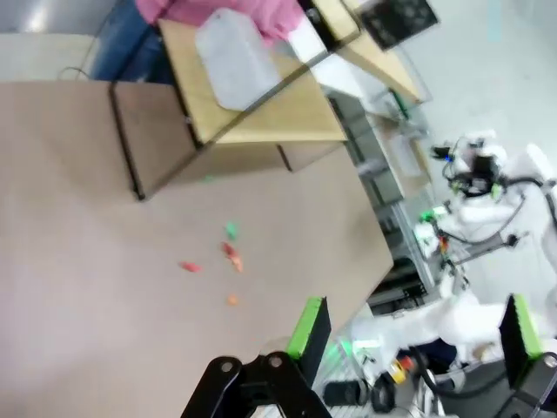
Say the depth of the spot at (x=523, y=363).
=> 84 millimeters
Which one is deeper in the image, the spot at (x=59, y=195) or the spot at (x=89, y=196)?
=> the spot at (x=89, y=196)
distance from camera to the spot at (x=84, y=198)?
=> 421 millimeters
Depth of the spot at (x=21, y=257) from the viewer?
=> 284 millimeters
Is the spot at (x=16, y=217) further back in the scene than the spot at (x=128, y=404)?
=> no
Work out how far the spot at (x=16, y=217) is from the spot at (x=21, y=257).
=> 53 millimeters
